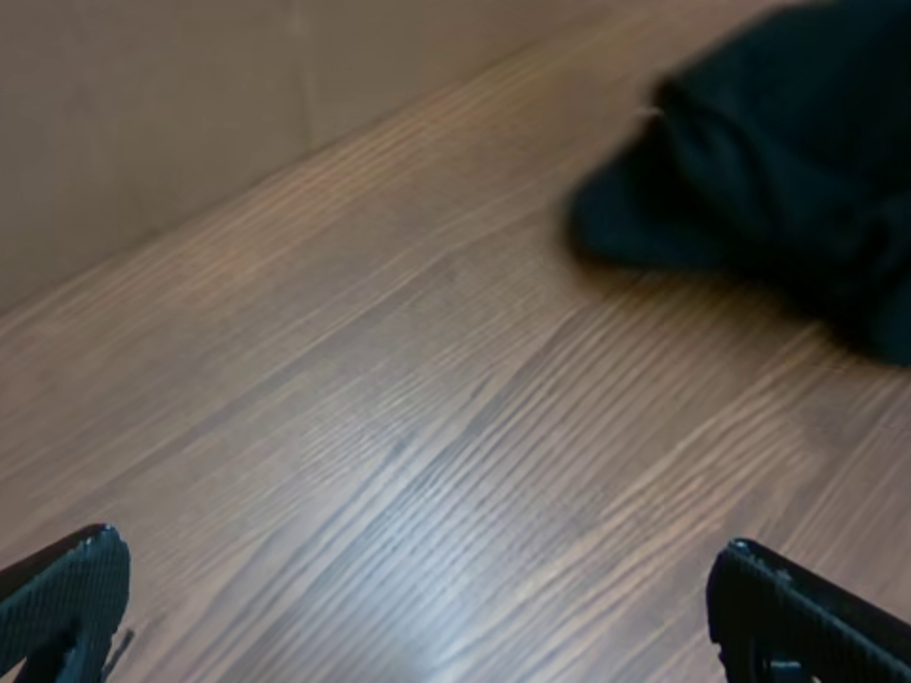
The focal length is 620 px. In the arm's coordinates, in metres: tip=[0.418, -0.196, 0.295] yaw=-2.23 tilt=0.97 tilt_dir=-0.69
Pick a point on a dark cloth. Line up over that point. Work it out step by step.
Dark cloth: at (777, 186)
Spot straight below the gripper: (392, 653)
Offset right in the image: about 0.232 m
Offset up in the image: about 0.259 m
Image right, in the arm's axes = (cos(yaw), sin(yaw)) = (cos(-2.23), sin(-2.23)) = (-0.612, -0.790)
Image up, in the arm's axes = (-sin(yaw), cos(yaw)) = (0.790, -0.612)
Move = offset right * image right + offset up * image up = 0.232 * (-0.612, -0.790) + 0.259 * (0.790, -0.612) = (0.063, -0.342) m
Goal = tip + move = (0.418, -0.196) + (0.063, -0.342) = (0.481, -0.538) m
Distance to move = sqrt(0.063^2 + (-0.342)^2) = 0.348 m
Lined up already (within 0.02 m)? 0.348 >= 0.02, so no
